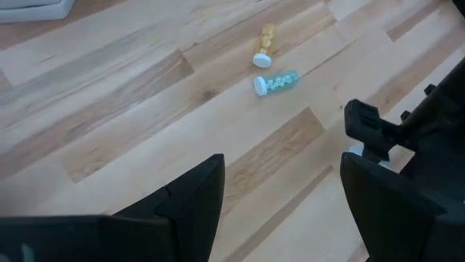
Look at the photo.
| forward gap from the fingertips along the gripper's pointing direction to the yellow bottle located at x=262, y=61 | 284 mm |
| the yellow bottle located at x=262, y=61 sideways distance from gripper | 6 mm left |
